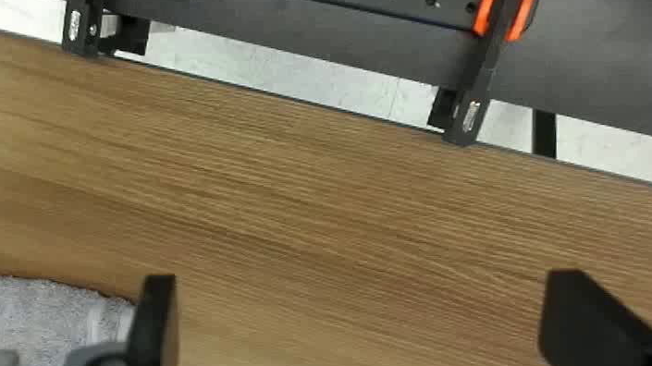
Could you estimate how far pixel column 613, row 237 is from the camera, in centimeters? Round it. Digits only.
48
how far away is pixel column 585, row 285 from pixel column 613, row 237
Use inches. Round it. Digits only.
14
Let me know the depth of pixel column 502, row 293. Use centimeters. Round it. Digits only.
50
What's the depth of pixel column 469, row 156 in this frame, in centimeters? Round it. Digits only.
48
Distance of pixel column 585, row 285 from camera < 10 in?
Yes.
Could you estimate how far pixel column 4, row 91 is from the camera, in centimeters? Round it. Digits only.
50
